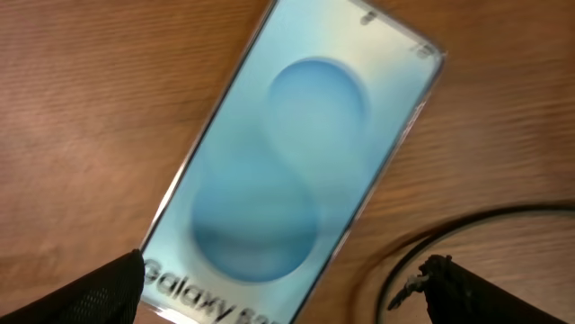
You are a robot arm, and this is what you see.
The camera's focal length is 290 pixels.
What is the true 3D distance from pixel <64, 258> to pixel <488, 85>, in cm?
About 19.6 centimetres apart.
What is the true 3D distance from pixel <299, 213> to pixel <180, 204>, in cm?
About 4.8 centimetres apart.
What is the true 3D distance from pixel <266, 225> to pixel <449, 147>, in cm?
About 8.7 centimetres apart.
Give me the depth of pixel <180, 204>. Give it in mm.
Its depth is about 116 millimetres.
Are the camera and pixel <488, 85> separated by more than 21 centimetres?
no
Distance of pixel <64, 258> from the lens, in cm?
Approximately 12.0 centimetres.
